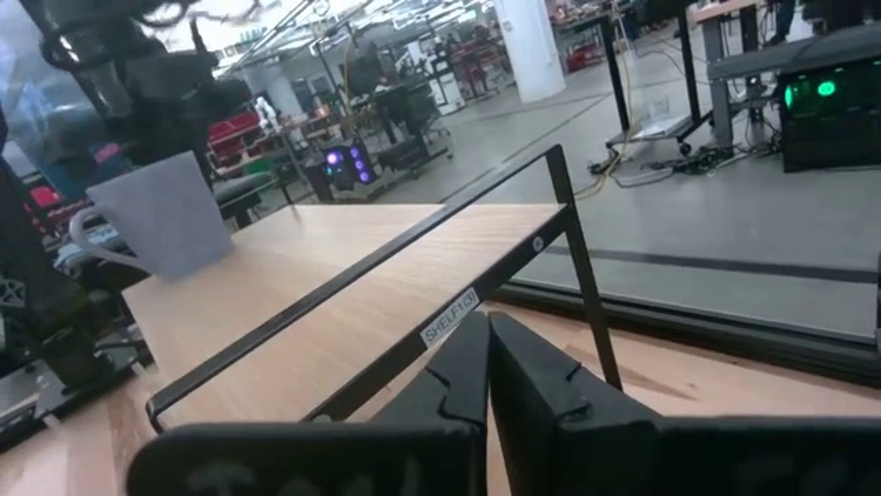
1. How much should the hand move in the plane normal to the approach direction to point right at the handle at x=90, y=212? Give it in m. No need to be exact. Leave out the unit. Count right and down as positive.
-0.29, 0.04
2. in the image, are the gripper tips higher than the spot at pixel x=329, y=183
no
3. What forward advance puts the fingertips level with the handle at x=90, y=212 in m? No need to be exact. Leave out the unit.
0.24
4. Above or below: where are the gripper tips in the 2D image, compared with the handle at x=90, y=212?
below
